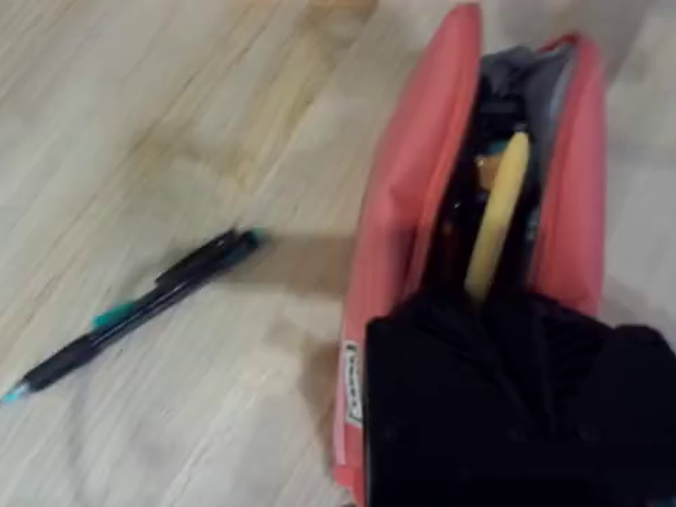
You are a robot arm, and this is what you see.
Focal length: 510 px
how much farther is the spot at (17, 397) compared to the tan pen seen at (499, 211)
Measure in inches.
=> 2.5
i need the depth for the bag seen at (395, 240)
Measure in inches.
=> 7.7
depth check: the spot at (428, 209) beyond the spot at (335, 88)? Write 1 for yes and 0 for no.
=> 0
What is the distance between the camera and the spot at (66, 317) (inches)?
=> 10.2
